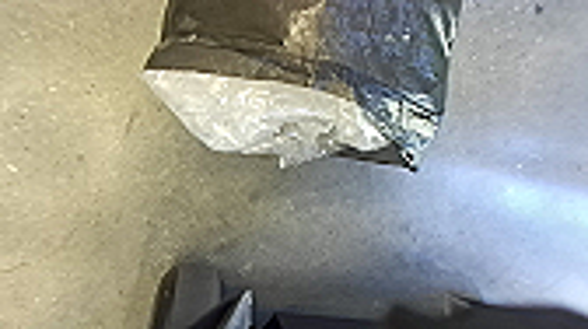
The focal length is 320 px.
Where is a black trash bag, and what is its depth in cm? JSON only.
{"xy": [302, 82], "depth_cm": 22.3}
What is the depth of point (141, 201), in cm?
42.1
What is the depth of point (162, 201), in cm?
42.8
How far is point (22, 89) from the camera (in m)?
0.365
